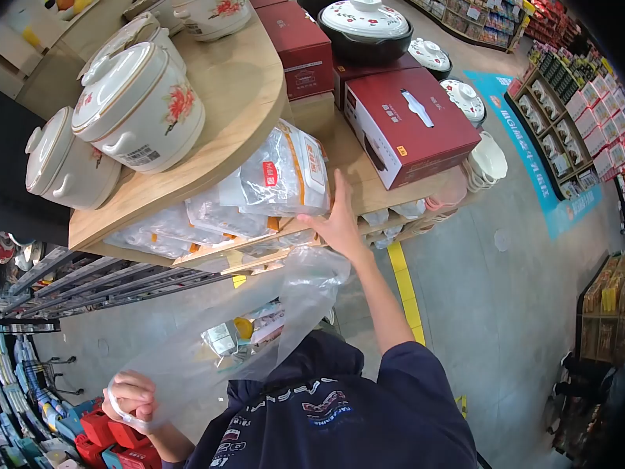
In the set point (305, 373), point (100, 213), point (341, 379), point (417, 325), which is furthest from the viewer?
point (417, 325)

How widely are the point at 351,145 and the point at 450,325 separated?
1618 millimetres

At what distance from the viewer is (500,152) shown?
2.270 ft

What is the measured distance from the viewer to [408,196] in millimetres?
530

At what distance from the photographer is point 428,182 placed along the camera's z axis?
1.707 feet

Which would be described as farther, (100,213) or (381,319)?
(381,319)

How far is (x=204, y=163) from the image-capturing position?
22.4 cm

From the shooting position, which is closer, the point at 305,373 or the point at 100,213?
the point at 100,213

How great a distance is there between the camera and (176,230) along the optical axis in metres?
0.357

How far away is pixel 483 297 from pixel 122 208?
2133mm

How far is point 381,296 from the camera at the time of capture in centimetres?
41.8

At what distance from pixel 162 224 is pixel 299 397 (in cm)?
38.1

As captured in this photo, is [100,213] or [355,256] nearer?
[100,213]

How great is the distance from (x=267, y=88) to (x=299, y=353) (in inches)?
20.78

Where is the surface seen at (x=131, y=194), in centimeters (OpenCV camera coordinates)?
(-21.5, -5.2, 22.6)

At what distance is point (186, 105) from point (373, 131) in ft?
1.228

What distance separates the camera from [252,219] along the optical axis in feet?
1.430

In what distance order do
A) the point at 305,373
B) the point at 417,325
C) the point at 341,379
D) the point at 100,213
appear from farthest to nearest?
the point at 417,325
the point at 305,373
the point at 341,379
the point at 100,213

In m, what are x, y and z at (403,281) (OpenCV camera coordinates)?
(0.633, 0.315, 1.550)

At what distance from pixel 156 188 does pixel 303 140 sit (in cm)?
26.6

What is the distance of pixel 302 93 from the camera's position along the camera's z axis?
40.8cm

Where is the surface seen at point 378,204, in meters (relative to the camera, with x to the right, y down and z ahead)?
(0.149, -0.069, 0.528)

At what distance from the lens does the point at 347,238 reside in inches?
16.73
